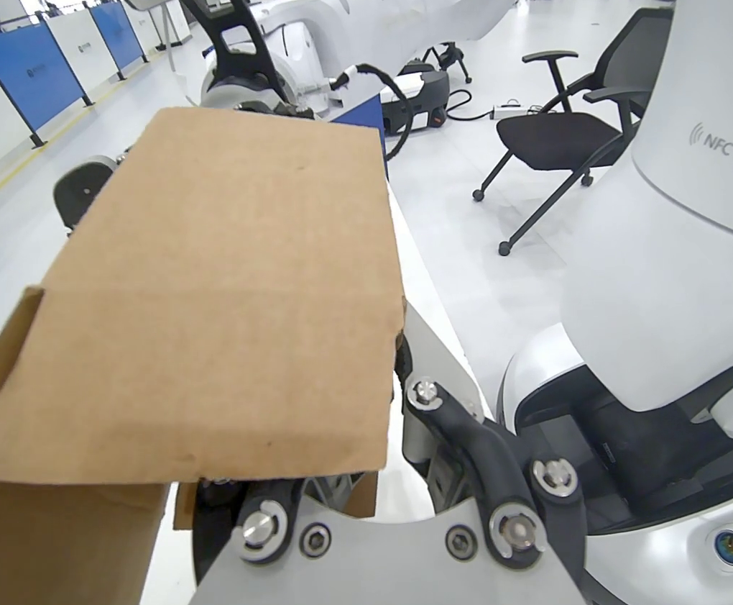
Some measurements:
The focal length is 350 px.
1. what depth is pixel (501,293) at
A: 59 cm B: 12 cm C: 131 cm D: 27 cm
C
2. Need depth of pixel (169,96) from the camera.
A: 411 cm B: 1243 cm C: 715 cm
A
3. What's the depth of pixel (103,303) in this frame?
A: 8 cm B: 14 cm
A
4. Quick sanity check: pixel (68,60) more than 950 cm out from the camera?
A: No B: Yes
A
